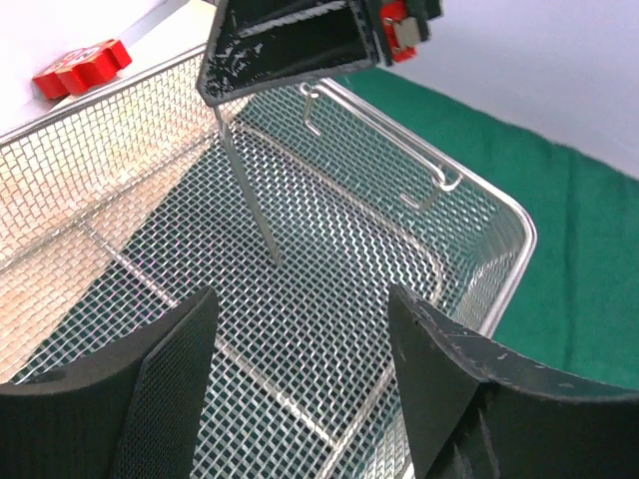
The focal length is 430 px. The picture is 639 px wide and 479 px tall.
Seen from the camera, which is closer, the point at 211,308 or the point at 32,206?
the point at 211,308

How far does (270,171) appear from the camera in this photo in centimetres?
33.0

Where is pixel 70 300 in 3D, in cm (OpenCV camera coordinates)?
(-14.2, 3.5, 23.9)

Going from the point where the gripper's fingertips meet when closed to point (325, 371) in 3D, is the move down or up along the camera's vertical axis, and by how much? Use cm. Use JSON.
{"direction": "down", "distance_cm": 5.8}

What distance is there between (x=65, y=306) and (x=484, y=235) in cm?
26.4

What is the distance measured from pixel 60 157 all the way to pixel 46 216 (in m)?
0.041

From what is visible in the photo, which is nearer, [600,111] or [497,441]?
[497,441]

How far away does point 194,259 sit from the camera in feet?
0.904

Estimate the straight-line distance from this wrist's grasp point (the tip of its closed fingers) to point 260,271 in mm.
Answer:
135

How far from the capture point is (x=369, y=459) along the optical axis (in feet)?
0.758

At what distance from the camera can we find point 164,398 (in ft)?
0.292

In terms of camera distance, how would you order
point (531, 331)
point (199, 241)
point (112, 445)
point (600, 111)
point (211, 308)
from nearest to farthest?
point (112, 445) < point (211, 308) < point (199, 241) < point (531, 331) < point (600, 111)

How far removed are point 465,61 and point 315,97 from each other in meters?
0.257

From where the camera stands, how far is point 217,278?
27.3 cm

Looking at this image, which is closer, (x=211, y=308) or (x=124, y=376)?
(x=124, y=376)

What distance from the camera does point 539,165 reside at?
1.369 feet

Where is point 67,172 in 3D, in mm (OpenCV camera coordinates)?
(-154, -41, 256)

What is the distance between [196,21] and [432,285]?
34.5 cm

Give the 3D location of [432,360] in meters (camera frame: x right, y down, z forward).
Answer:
(0.026, 0.028, 0.099)

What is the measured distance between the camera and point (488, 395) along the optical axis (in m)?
0.070

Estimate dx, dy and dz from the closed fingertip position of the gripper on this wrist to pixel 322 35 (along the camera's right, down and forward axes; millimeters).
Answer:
(7, -96, 13)

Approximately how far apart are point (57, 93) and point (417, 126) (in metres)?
0.312

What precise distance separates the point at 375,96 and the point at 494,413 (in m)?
0.390

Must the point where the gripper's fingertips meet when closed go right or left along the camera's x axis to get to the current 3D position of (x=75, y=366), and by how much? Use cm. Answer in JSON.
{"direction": "left", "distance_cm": 4.0}

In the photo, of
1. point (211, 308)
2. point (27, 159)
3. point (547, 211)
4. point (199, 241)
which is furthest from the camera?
point (547, 211)

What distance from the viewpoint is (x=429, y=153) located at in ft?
0.929

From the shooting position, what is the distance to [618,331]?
1.064ft
